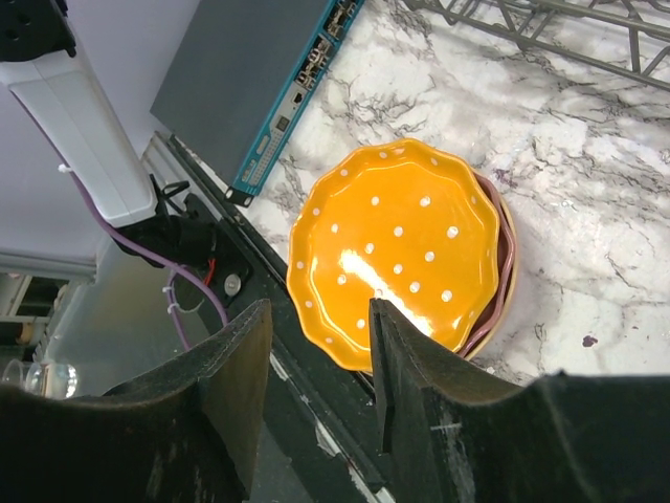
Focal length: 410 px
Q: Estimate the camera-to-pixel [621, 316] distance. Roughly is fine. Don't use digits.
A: Twenty-nine centimetres.
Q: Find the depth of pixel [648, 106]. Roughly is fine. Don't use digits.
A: Thirty centimetres.
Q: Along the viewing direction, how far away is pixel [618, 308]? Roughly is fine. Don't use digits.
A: Twenty-nine centimetres.
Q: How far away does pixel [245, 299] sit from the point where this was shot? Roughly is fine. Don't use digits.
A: Fifty-two centimetres.
